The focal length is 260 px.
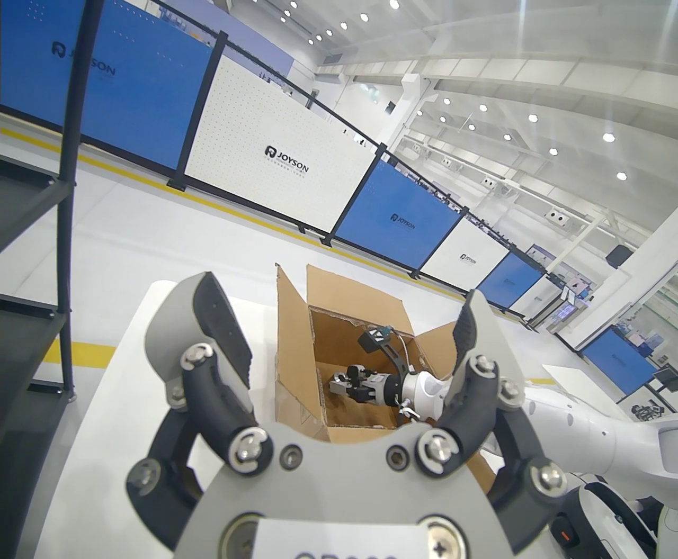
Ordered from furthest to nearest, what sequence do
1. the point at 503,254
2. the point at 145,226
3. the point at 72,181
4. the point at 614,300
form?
the point at 614,300, the point at 503,254, the point at 145,226, the point at 72,181

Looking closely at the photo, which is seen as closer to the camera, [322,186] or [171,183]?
[171,183]

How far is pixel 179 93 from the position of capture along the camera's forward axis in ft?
5.60

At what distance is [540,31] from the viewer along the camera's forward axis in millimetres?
3635

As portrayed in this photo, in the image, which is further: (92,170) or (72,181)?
(92,170)

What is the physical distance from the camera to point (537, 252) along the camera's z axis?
5633mm

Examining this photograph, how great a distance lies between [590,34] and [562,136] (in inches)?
82.51

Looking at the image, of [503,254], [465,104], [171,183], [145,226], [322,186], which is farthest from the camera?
[465,104]

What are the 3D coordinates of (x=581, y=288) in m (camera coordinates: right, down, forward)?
(5.116, 0.180, 5.215)

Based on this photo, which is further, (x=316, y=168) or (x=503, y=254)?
(x=503, y=254)

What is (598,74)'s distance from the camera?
3580 mm

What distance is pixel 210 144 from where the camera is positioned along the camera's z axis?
196.3 cm

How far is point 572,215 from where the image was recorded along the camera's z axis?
18.171 ft

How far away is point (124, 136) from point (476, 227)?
150.30 inches

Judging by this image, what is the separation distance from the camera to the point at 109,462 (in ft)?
0.97

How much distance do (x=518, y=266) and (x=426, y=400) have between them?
475.0cm

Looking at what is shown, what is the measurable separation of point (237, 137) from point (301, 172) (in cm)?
59.1

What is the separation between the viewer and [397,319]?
647mm

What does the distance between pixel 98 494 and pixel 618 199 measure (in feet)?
26.70

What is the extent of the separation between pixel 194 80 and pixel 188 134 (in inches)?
14.66

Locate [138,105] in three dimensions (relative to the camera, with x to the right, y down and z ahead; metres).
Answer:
(-1.467, -1.243, 1.678)

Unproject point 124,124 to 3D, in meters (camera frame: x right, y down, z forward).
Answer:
(-1.605, -1.130, 1.719)

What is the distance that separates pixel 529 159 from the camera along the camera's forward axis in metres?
5.99
